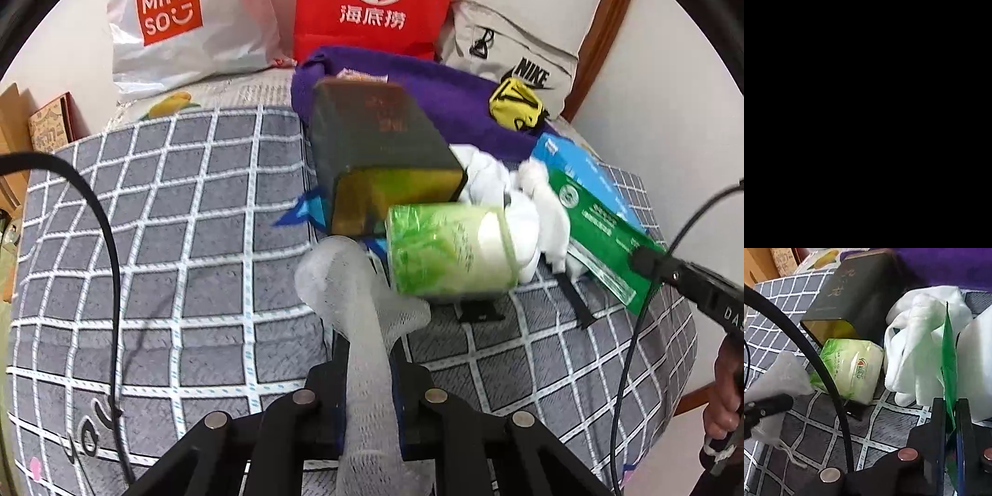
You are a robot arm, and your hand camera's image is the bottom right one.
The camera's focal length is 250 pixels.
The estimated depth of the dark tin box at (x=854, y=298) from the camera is 9.6 in.
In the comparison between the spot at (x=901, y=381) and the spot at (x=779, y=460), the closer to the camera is the spot at (x=901, y=381).
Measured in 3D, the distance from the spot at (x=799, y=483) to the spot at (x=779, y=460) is 1.7 in.
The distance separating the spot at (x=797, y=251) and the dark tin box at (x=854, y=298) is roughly 31.1 in.
